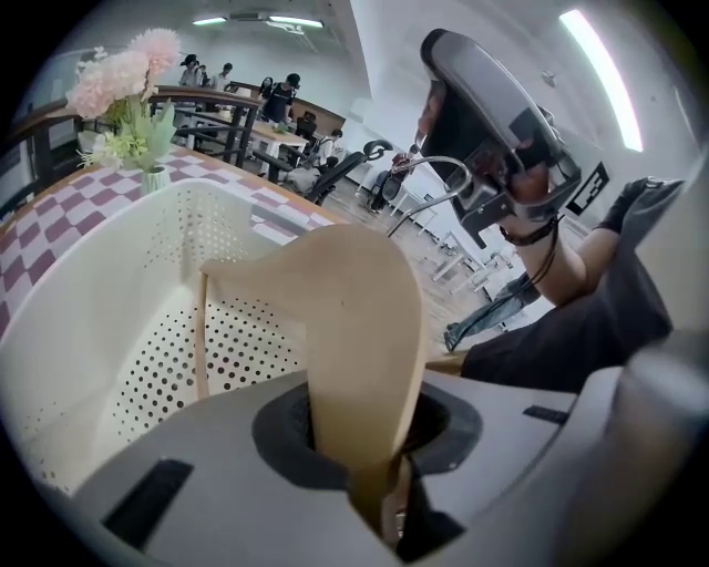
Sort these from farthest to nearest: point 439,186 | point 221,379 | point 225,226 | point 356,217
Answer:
point 439,186 > point 356,217 > point 225,226 > point 221,379

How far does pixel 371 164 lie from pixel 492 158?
465.9 centimetres

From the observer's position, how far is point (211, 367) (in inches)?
5.90

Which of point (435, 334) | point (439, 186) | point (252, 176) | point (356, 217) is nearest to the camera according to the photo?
point (252, 176)

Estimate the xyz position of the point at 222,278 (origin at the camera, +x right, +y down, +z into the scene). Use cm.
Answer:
(-19.5, -0.6, 20.4)

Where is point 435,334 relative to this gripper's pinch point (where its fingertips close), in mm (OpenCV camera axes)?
(894, 548, 1660)

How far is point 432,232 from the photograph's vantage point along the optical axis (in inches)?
167.63

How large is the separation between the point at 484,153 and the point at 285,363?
316 millimetres

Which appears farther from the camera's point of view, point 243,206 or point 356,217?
point 356,217

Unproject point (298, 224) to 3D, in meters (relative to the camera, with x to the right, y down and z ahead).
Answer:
(-0.064, -0.064, 0.173)

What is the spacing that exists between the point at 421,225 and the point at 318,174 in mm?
3860

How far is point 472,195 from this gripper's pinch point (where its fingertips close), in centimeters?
15.7

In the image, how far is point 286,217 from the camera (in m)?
0.169

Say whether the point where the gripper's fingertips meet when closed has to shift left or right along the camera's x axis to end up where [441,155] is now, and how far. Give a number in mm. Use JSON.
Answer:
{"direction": "right", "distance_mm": 65}

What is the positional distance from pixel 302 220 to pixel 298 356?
1.199ft

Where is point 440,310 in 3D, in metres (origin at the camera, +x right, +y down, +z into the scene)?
(1.155, 0.389, 2.169)

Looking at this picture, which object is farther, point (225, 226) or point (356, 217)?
point (356, 217)

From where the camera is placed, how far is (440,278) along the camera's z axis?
292.7 cm

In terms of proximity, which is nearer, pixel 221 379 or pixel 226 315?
pixel 221 379

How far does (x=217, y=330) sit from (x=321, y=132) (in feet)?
15.579

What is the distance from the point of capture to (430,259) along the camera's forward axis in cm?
328.6

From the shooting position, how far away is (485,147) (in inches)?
3.86

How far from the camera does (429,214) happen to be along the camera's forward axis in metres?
4.058

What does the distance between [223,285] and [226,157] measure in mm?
1493

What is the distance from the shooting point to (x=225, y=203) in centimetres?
15.0

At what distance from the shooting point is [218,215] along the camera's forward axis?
15.8cm

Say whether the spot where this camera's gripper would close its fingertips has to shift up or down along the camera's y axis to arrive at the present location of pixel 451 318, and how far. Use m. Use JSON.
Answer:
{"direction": "down", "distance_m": 0.462}
